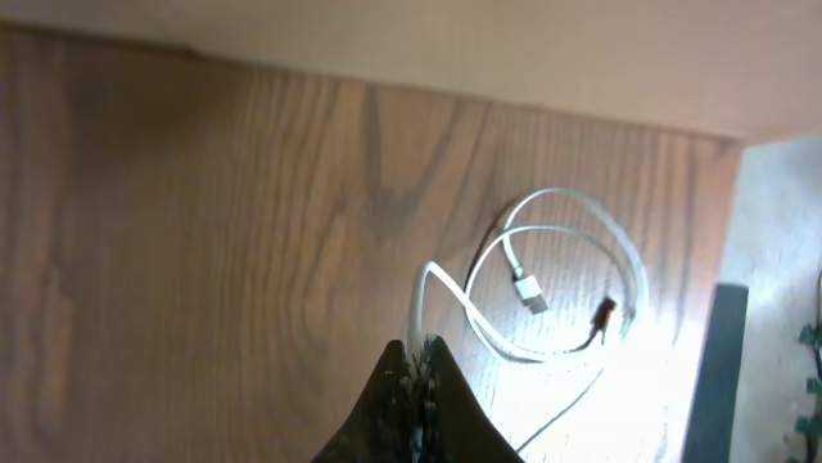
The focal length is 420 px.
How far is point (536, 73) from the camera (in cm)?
21.9
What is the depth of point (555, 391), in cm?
29.7
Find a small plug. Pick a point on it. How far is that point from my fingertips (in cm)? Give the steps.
Where the fingertips would meet: at (406, 382), depth: about 9.5 cm
Small plug: at (527, 284), depth: about 28.9 cm
Ahead = object depth - fingertip depth = 28.9 - 9.5 = 19.4 cm
Right of the fingertips: about 8.4 cm
Down from the fingertips: about 0.4 cm
Distance = sqrt(ahead^2 + right^2 + down^2) = sqrt(19.4^2 + 8.4^2 + 0.4^2) = 21.1 cm
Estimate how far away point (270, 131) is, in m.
0.281
